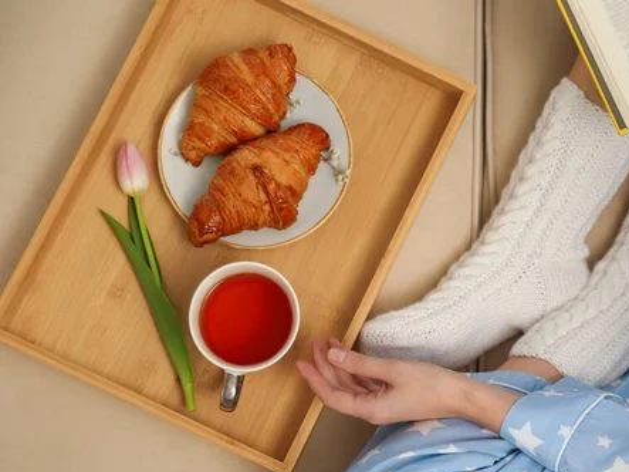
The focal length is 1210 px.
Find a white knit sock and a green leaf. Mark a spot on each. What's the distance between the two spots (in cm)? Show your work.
White knit sock: at (520, 242), depth ≈ 109.4 cm
Green leaf: at (159, 310), depth ≈ 103.0 cm
Gap across the image ≈ 31.7 cm
Depth gap = 109.4 - 103.0 = 6.4 cm
Total distance = √(gap across the image² + depth gap²) = √(31.7² + 6.4²) = 32.3 cm
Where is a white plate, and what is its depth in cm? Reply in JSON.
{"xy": [318, 186], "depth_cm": 105.9}
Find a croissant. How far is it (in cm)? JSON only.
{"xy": [259, 185], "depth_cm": 100.4}
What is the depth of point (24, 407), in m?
1.082
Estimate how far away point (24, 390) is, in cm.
108.3
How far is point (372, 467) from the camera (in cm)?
98.6
